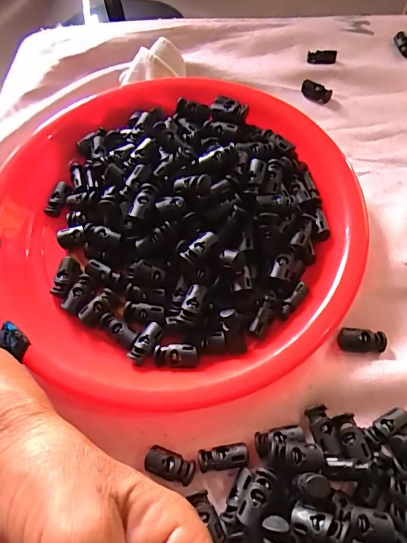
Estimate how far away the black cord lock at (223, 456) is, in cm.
23.3
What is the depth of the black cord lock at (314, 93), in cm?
38.3
